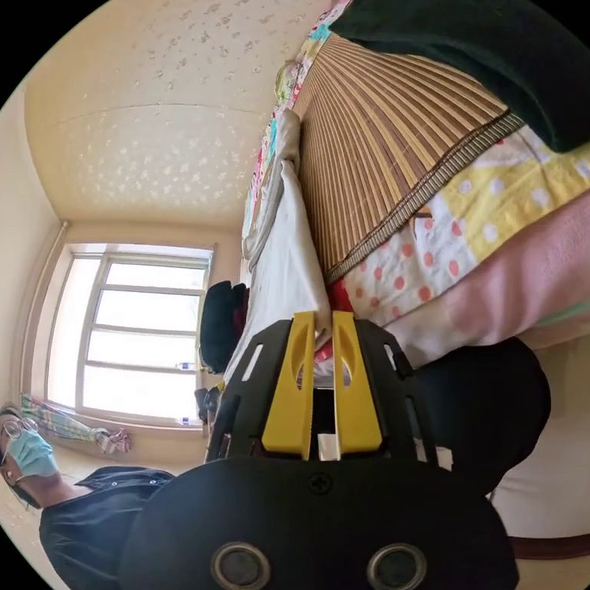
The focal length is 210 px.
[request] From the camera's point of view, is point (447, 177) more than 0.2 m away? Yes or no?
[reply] no
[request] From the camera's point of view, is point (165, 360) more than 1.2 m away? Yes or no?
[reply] yes
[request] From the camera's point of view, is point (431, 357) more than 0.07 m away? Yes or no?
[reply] yes
